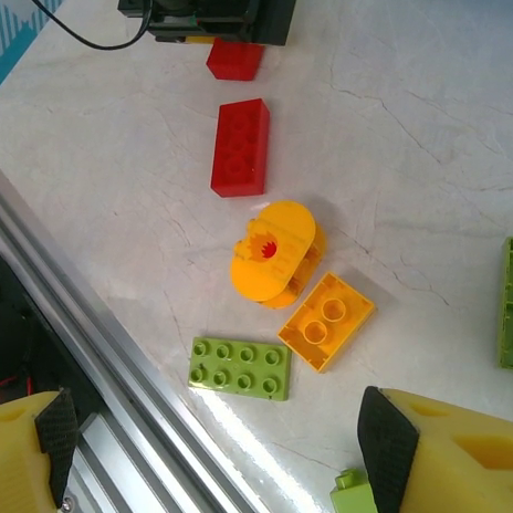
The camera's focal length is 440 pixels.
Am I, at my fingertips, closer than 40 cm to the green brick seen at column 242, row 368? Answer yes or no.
Yes

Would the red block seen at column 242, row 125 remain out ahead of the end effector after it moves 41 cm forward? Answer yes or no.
No

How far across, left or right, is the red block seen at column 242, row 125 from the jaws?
Right 2.0 cm

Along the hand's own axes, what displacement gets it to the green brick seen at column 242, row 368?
Right 1.8 cm, then down 11.0 cm, then forward 13.8 cm

